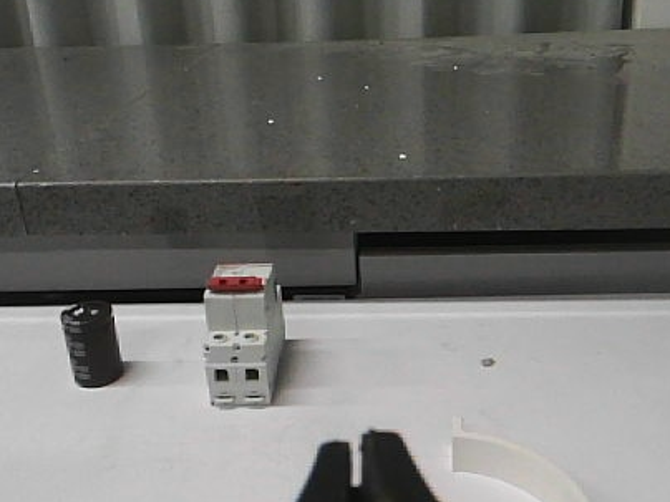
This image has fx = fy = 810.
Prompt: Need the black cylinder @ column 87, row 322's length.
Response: 5.3 centimetres.

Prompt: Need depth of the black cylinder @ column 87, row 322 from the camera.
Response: 48.6 centimetres.

